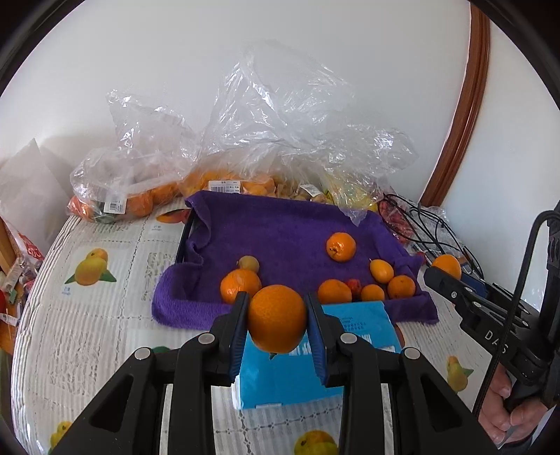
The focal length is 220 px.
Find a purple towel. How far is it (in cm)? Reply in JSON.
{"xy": [286, 234], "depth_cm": 33.8}
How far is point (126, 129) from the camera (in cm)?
18.9
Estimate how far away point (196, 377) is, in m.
0.06
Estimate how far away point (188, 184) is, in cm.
33.1
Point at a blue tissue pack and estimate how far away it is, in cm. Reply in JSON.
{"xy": [284, 379], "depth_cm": 13.0}
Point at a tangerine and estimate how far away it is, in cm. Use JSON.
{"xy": [240, 280], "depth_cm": 20.7}
